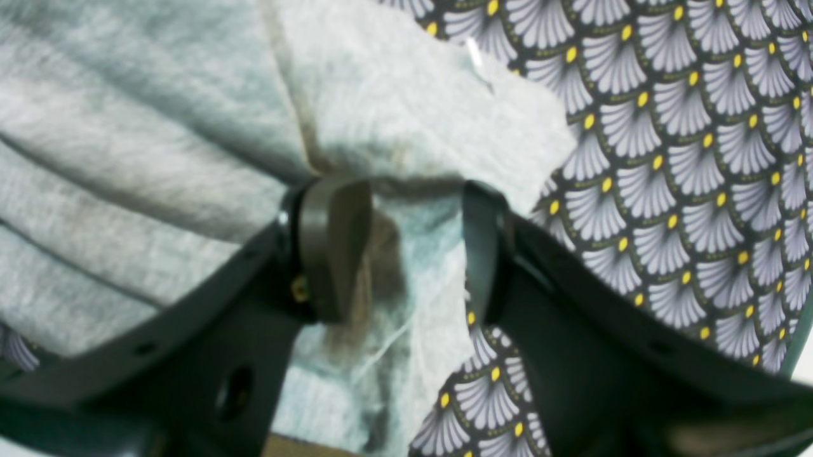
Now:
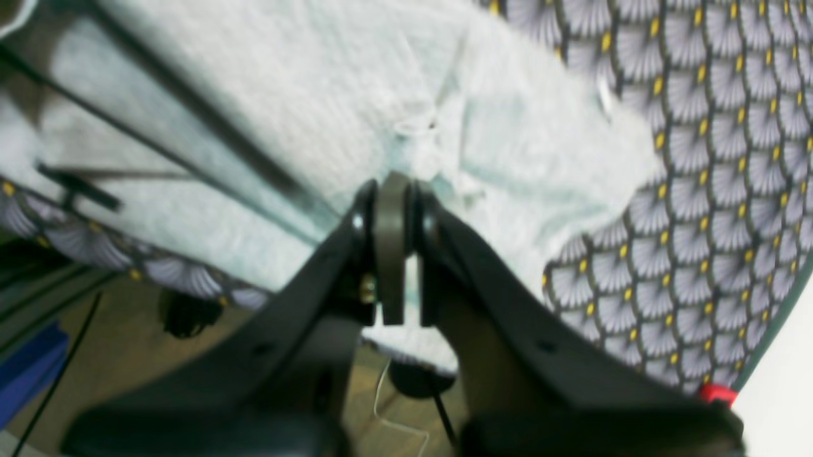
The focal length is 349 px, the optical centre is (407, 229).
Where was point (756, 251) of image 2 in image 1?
[753, 251]
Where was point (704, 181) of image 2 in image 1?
[660, 167]
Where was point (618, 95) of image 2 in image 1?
[521, 68]
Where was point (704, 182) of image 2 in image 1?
[660, 167]
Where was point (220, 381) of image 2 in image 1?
on the gripper
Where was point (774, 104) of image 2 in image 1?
[733, 63]
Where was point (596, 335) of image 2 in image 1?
hidden
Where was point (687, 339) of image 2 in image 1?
hidden
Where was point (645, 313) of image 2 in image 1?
hidden
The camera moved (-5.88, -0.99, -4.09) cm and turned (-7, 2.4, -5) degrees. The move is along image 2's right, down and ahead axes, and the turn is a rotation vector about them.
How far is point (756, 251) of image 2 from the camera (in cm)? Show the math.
Same point in image 1: (753, 251)
Lens distortion: small
Corrected for the turn = (753, 251) rotated by (7, -2.4, 5) degrees = (722, 236)
Shift in x = 722 − 756 = -34 px
Pixels from centre = 722 − 407 = 315 px
Depth = (focal length × move right − pixels from centre × move ahead) ÷ shift = (349 × (-5.88) − 315 × (-4.09)) ÷ (-34) = (-2052.12 − (-1288.35)) ÷ (-34) = -763.77 ÷ (-34) = 22.5 cm
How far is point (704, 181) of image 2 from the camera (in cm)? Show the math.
Same point in image 1: (660, 167)
Lens distortion: small
Corrected for the turn = (660, 167) rotated by (7, -2.4, 5) degrees = (651, 146)
Shift in x = 651 − 704 = -53 px
Pixels from centre = 651 − 407 = 244 px
Depth = (focal length × move right − pixels from centre × move ahead) ÷ shift = (349 × (-5.88) − 244 × (-4.09)) ÷ (-53) = (-2052.12 − (-997.96)) ÷ (-53) = -1054.16 ÷ (-53) = 19.9 cm
